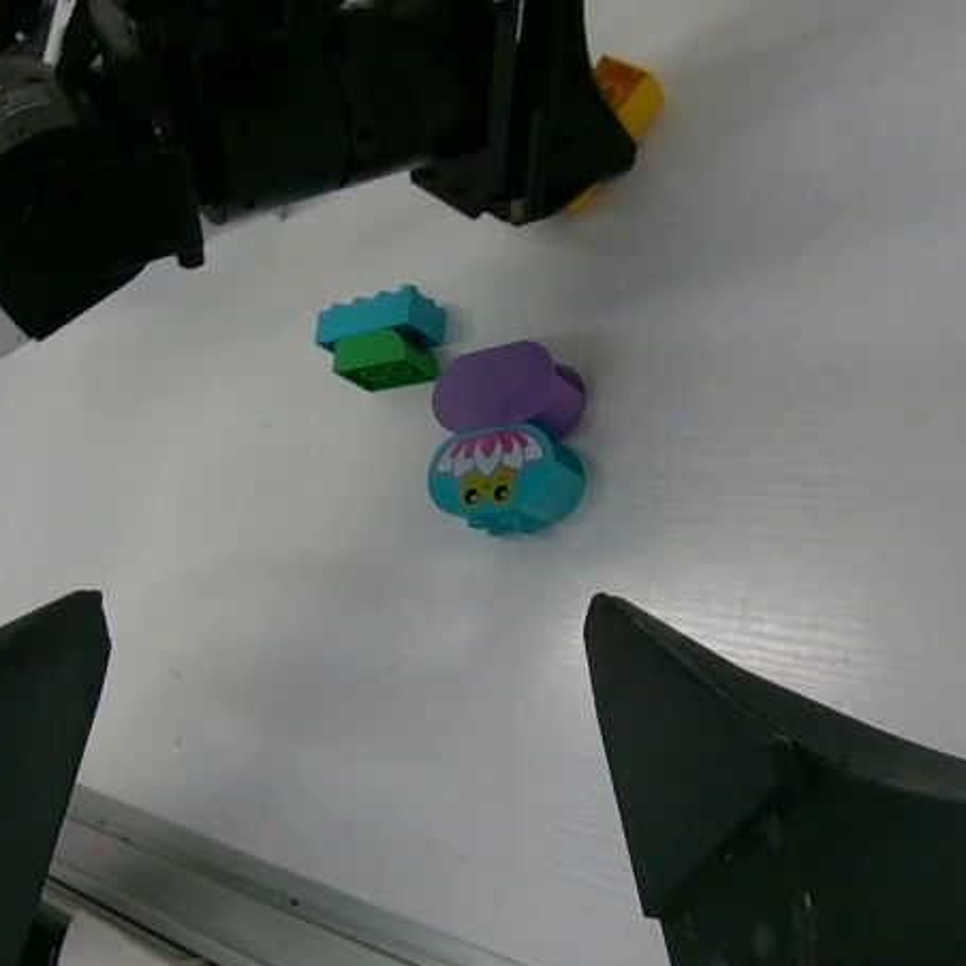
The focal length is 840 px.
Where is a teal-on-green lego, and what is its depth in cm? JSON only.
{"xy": [383, 345], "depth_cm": 42.0}
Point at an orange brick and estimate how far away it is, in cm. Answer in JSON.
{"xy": [627, 90], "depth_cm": 37.0}
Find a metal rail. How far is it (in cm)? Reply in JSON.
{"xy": [315, 920], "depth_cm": 41.2}
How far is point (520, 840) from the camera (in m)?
0.350
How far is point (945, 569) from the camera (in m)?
0.278
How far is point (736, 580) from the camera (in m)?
0.320
